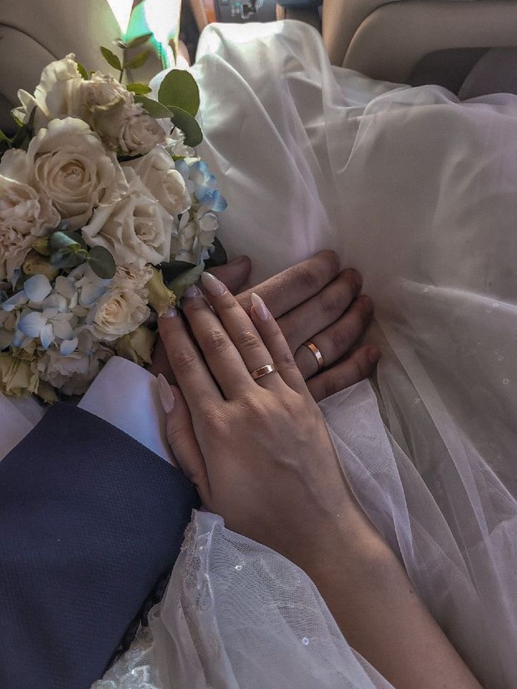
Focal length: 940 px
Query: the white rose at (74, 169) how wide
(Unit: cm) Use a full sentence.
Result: The white rose at (74, 169) has a width of 5.6 cm.
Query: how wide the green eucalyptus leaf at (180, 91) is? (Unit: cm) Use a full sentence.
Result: The real width of the green eucalyptus leaf at (180, 91) is roughly 3.2 cm.
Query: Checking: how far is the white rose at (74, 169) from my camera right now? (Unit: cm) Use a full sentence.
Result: The white rose at (74, 169) appears at a camera distance of 55.8 cm.
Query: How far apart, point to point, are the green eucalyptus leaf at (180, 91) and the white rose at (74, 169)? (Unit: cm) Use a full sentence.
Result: distance from the green eucalyptus leaf at (180, 91) to the white rose at (74, 169) is roughly 12.1 cm
